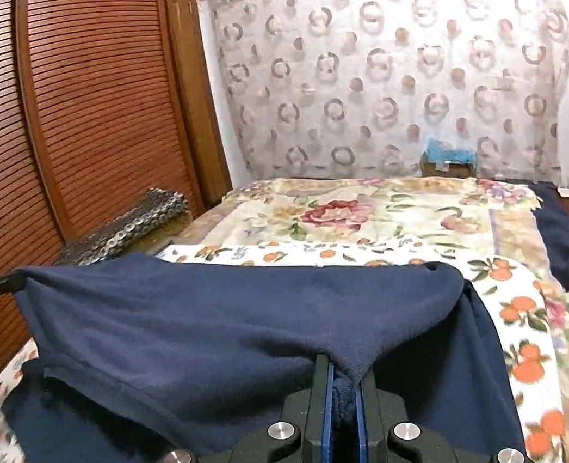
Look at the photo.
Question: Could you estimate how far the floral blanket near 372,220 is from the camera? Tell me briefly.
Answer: Somewhere near 109.3 centimetres.

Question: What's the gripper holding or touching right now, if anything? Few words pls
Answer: dark navy cloth

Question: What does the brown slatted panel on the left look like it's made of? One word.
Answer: wood

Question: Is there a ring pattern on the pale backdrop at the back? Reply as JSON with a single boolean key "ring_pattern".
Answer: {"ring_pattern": true}

